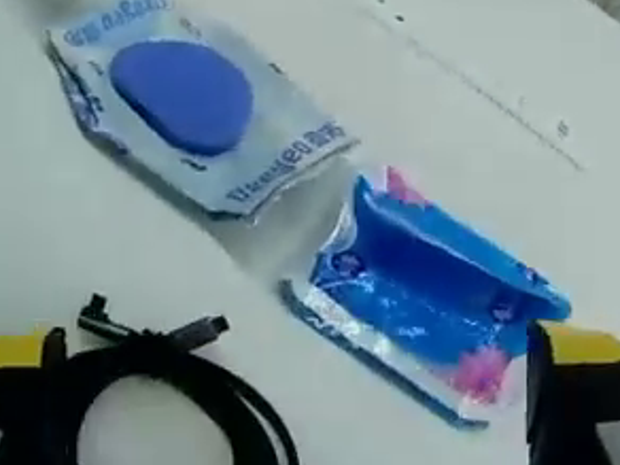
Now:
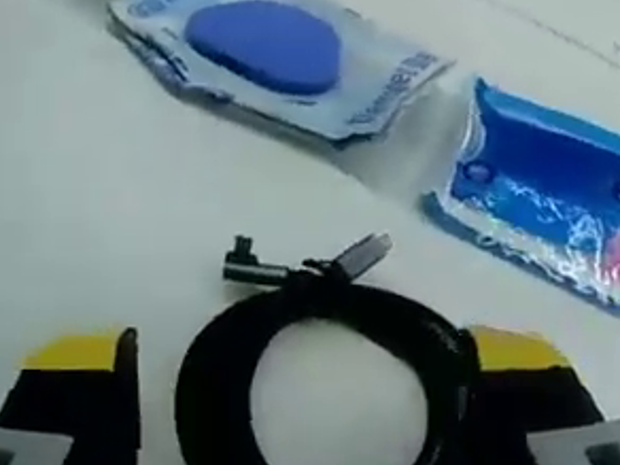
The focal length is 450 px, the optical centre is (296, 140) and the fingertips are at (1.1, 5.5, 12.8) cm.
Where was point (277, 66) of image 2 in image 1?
[179, 123]
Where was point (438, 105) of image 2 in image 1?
[325, 187]
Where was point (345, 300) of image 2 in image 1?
[176, 367]
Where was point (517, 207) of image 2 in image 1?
[378, 305]
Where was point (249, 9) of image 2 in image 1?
[175, 52]
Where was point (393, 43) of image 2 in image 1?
[304, 110]
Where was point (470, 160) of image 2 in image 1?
[340, 251]
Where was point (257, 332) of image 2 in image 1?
[94, 380]
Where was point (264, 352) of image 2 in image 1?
[97, 399]
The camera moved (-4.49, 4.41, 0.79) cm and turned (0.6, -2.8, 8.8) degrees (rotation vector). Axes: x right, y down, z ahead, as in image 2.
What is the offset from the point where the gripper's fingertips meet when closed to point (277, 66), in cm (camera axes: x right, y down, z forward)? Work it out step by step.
Same point in image 1: (179, 123)
Lens distortion: small
With the camera's turn undone = (179, 123) rotated by (-0.6, 2.8, -8.8) degrees = (201, 144)
Disparity in y = 144 - 66 = 78 px
Pixels from centre = 144 - 140 = 4 px
Depth = (focal length * move down - pixels from centre * move ahead) / disparity = (450 * 4.41 - 4 * 0.79) / 78 = (1984.5 - 3.16) / 78 = 1981.34 / 78 = 25.4 cm
Right of the camera = (x - centre x) * depth / focal length = (277 - 296) * 25.4 / 450 = -1.1 cm
Down from the camera = (y - centre y) * depth / focal length = (66 - 140) * 25.4 / 450 = -4.2 cm
From the fingertips = (right, down, depth) - fingertips = (-1.1, -4.2, 25.4) - (1.1, 5.5, 12.8) = (-2.2, -9.7, 12.6) cm
Would the fingertips close on that exact spot? no
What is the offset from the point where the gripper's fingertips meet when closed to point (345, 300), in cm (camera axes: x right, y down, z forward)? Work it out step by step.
Same point in image 1: (176, 367)
Lens distortion: too large to triangulate
Depth by eye ≈ 15.7 cm
Right of the camera ≈ 1.8 cm
Down from the camera ≈ 5.9 cm
From the fingertips = (right, down, depth) - fingertips = (1.8, 5.9, 15.7) - (1.1, 5.5, 12.8) = (0.7, 0.4, 2.9) cm
Would the fingertips close on that exact spot? no
